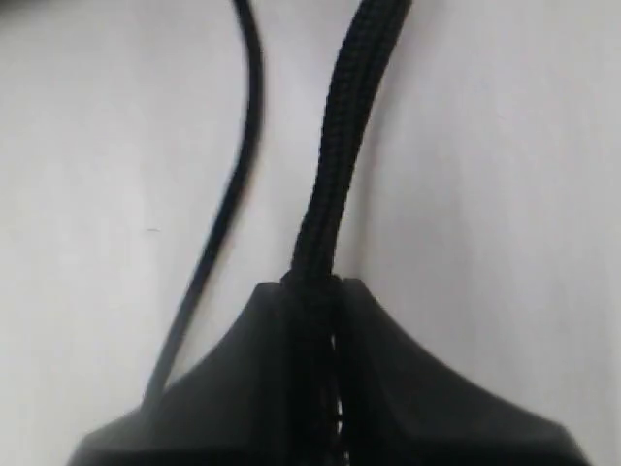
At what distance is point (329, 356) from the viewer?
0.116m

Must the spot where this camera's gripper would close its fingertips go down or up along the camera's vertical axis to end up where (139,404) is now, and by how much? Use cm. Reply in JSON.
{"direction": "down", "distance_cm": 5.1}

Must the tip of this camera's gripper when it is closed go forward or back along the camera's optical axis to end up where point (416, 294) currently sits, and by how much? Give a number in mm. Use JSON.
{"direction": "forward", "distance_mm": 70}

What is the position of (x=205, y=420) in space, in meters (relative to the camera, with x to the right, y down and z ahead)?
(-0.013, 0.025, 0.058)

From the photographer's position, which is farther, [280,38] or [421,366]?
[280,38]

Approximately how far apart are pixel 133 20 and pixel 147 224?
0.273 ft

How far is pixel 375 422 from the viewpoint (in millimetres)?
62

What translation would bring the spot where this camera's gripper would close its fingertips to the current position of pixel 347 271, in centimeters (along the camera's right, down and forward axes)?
(1.4, -0.8, 7.3)

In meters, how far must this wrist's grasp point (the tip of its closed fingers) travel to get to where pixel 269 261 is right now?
0.079

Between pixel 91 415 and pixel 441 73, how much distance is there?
20.6 cm

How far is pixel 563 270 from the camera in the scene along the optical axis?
0.596 feet

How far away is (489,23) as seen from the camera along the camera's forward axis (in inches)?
7.10

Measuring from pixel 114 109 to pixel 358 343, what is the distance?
0.524 feet

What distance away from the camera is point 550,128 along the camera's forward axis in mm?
180

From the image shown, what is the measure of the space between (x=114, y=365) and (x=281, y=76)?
5.61 inches

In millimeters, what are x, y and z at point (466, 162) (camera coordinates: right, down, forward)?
(61, -19, 185)

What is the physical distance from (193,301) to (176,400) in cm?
14.0

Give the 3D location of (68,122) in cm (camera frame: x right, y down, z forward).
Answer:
(-10.1, -3.7, 20.2)

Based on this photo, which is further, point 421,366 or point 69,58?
point 69,58

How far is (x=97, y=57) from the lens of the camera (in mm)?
198

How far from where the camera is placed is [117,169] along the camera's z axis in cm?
20.1

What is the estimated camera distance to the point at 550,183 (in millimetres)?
181

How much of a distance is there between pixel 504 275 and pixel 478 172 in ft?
0.133

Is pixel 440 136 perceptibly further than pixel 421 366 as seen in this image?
Yes

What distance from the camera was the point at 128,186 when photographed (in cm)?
20.2
